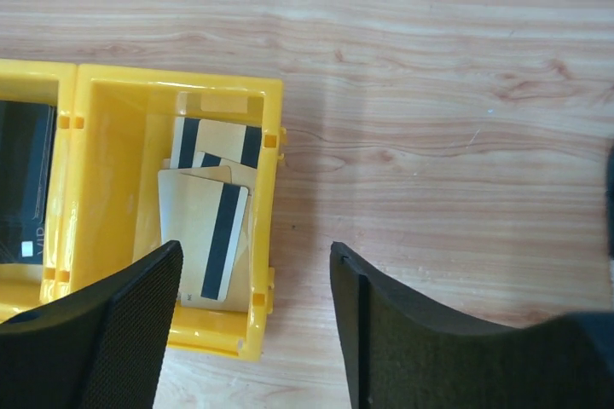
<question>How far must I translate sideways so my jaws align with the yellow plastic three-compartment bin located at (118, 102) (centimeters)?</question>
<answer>9.2 centimetres left.</answer>
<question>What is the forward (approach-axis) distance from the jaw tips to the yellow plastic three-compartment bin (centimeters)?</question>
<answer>11.9 centimetres.</answer>
